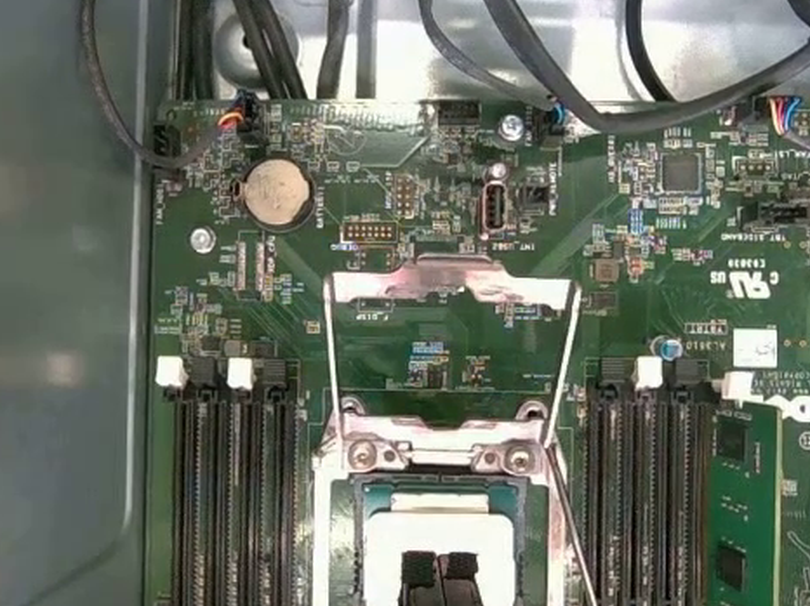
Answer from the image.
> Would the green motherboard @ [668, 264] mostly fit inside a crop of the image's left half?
No.
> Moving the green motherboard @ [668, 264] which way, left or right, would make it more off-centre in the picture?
Right.
